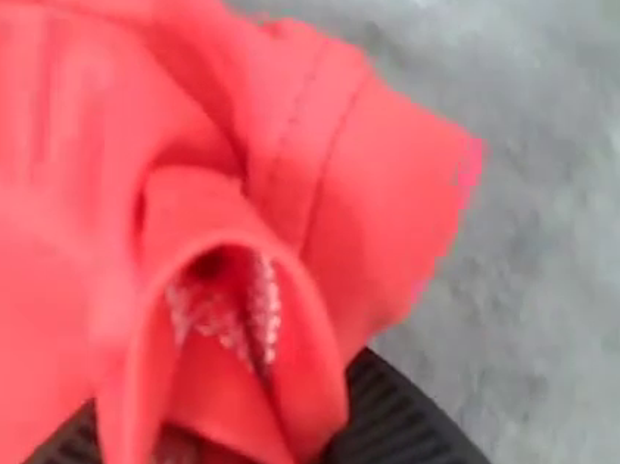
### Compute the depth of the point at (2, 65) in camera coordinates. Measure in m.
0.119

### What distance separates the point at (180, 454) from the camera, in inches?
3.8

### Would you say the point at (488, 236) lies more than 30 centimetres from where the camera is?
nope

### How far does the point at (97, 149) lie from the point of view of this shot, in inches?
4.8

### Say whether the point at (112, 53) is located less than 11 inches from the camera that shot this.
yep

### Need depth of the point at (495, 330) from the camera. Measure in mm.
171

